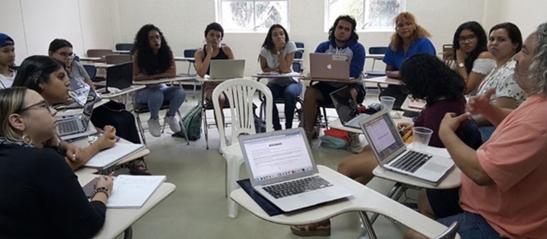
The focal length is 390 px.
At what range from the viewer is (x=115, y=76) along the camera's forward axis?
339 centimetres

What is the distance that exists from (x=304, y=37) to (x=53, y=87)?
499 cm

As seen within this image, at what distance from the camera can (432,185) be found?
1.51m

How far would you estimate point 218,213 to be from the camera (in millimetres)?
2667

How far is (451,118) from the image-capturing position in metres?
1.55

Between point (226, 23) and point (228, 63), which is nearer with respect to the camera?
point (228, 63)

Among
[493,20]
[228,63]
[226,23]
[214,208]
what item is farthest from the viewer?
[226,23]

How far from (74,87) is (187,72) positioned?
4.21 metres

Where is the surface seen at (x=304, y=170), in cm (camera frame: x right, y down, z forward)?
(12, 20, 156)

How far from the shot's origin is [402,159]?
1.74 meters

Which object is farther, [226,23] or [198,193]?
[226,23]

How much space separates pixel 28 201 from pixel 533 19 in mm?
5274

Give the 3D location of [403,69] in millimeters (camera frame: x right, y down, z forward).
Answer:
(711, -270, 2095)

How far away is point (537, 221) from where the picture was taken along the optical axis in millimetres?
1315

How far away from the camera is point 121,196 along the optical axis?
1.46 m

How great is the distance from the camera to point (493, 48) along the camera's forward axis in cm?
257

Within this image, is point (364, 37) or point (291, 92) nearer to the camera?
point (291, 92)

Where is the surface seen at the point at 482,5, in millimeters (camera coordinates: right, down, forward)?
(3304, -1802, 6028)

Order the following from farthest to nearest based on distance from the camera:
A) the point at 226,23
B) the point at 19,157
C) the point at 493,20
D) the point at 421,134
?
the point at 226,23 → the point at 493,20 → the point at 421,134 → the point at 19,157

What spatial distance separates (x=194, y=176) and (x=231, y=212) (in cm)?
82

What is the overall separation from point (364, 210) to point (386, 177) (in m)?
0.31

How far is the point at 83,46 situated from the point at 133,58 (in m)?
2.78

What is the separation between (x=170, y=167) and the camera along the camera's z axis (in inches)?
138
